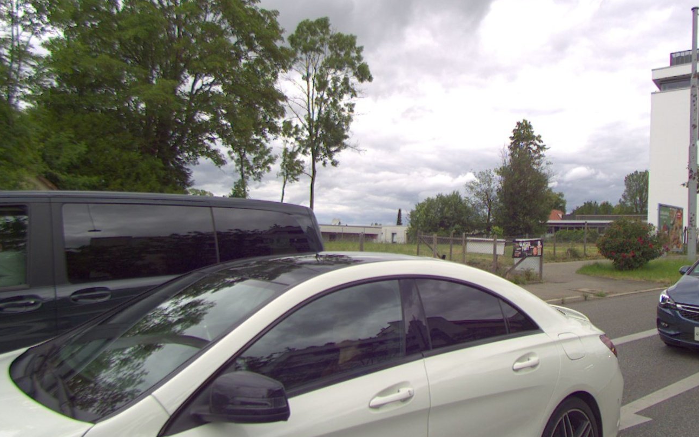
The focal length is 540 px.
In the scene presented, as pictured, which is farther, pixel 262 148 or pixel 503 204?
pixel 503 204

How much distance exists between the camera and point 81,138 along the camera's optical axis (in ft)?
74.7

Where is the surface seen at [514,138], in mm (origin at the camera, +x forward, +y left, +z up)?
(65728, -20510, 9577)

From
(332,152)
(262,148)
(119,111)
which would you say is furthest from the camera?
(262,148)

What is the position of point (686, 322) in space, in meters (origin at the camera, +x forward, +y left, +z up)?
(6.28, -4.16, -1.23)

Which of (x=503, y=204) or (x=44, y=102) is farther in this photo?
(x=503, y=204)

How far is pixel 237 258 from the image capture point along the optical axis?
329cm

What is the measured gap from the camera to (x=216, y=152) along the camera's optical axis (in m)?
25.6

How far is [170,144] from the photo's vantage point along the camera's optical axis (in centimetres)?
2727

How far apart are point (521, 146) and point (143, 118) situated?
4212 centimetres

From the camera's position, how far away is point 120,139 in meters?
23.7

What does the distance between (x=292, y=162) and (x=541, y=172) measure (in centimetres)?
3210

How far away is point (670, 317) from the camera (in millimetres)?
6573

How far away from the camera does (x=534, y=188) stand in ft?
196

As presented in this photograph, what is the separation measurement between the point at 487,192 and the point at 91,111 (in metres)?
46.0

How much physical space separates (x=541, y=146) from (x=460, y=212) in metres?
17.7

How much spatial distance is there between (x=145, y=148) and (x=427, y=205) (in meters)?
34.6

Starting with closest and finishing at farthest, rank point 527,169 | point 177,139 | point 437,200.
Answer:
point 177,139 → point 437,200 → point 527,169

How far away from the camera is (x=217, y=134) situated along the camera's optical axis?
29637 mm

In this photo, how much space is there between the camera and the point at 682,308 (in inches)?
250

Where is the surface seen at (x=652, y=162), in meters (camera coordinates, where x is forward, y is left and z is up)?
(72.61, -42.62, 7.61)

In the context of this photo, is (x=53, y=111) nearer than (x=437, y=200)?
Yes

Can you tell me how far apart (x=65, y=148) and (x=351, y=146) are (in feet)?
58.6
